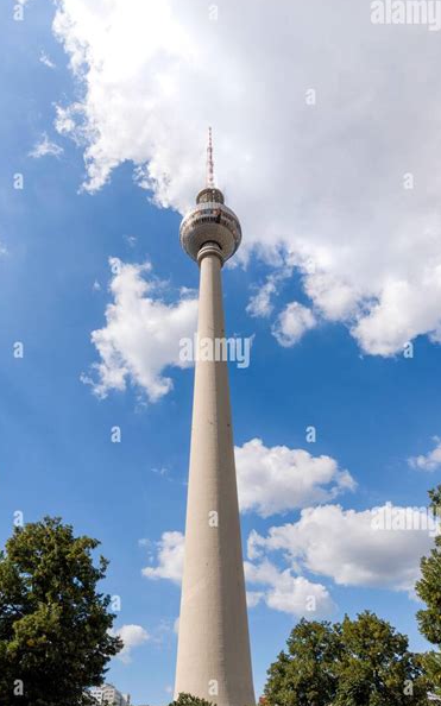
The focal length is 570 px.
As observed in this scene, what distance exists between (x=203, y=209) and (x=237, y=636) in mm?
41979

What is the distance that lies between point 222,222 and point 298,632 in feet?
143

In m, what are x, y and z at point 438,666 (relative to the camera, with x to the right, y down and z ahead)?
(8.52, 12.25, 22.00)

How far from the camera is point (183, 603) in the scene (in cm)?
4385

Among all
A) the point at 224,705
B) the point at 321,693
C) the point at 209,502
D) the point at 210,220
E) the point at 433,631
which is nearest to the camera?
the point at 433,631

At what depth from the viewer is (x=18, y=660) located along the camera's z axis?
69.9 ft

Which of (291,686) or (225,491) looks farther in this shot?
(225,491)

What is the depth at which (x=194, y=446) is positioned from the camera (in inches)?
1992

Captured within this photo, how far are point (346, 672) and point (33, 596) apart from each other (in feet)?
49.2

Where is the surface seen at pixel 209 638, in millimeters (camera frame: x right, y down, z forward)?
(-782, 20764, 40751)

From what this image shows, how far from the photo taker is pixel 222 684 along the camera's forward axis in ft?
127

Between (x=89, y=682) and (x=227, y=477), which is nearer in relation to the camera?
(x=89, y=682)

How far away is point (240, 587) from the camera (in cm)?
4458

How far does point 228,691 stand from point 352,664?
615 inches

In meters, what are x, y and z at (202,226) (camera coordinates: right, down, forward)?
(-1.92, -13.48, 61.87)

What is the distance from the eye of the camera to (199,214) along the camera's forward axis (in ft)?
204

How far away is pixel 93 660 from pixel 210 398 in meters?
29.8

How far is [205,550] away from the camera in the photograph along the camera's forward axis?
147ft

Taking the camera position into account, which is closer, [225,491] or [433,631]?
[433,631]

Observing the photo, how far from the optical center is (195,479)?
160 feet

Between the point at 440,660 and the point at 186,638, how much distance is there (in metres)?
24.7

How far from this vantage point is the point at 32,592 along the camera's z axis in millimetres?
23360

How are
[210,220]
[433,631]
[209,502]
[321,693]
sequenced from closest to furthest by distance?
[433,631], [321,693], [209,502], [210,220]
